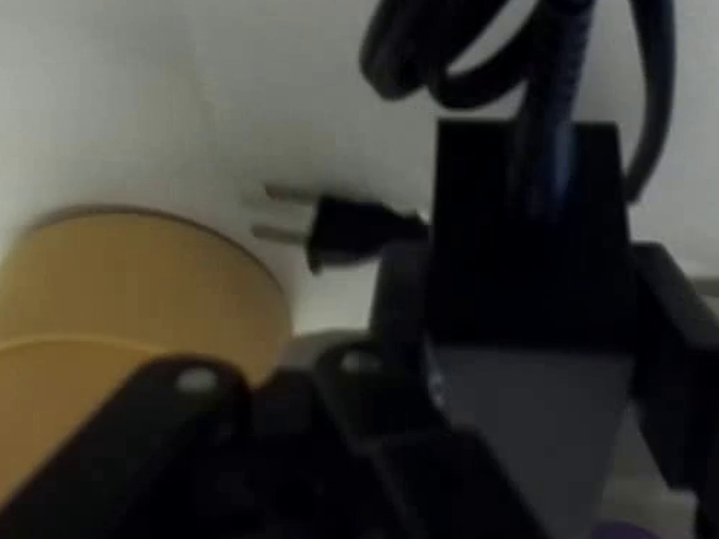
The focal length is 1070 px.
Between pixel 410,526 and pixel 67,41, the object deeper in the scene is pixel 67,41.
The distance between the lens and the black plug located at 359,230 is 10.6 inches.
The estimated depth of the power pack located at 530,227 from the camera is 5.9 inches.
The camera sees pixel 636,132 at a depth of 9.4 inches.
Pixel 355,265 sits 11.1 inches from the camera.
